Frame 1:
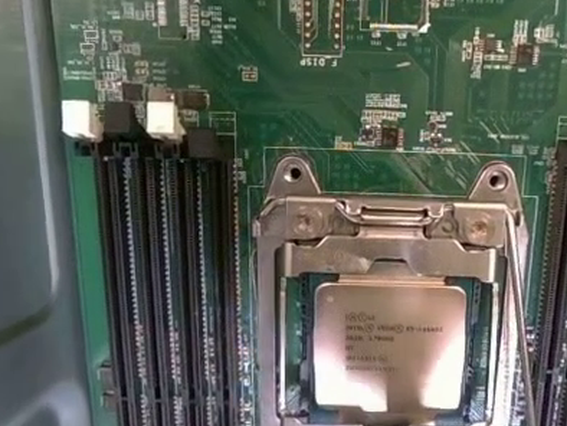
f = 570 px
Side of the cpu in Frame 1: right.
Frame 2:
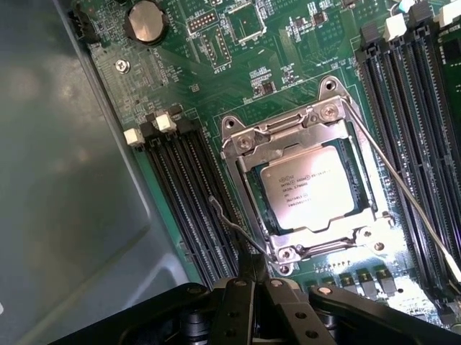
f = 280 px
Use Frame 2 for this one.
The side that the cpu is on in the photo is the right.
